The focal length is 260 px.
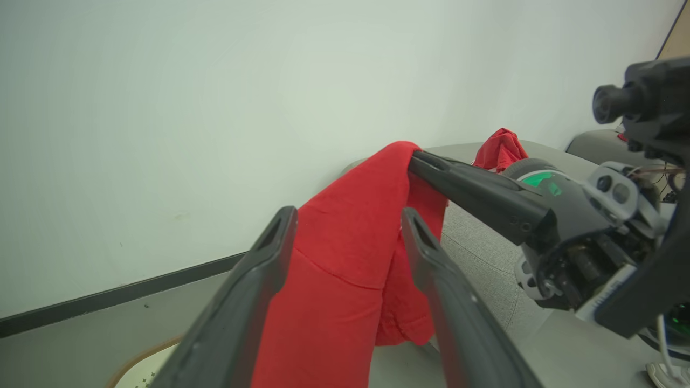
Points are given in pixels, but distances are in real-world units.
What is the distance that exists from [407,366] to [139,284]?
67.7 centimetres

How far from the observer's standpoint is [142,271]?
0.623 meters

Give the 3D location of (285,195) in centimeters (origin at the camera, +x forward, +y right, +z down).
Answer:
(74.9, -17.1, -3.1)

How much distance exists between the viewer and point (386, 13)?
0.629 m

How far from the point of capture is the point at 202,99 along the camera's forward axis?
0.517 metres

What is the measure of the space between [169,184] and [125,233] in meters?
0.146

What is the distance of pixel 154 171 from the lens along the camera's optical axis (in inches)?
20.94

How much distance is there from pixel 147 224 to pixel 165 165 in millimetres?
149

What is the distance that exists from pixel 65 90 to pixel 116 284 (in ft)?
1.432

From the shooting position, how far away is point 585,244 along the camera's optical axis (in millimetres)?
136

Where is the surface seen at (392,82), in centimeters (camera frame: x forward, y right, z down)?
(75.0, 13.4, -35.7)

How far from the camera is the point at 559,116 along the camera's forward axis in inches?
60.31

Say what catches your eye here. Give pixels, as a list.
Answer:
- hanging cloth [345,258]

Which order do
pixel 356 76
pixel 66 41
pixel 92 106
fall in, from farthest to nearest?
pixel 356 76 → pixel 92 106 → pixel 66 41

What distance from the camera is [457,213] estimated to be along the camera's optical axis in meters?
0.524

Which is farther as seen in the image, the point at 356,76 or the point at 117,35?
the point at 356,76

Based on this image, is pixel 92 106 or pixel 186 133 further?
pixel 186 133

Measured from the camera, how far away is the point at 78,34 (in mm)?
373
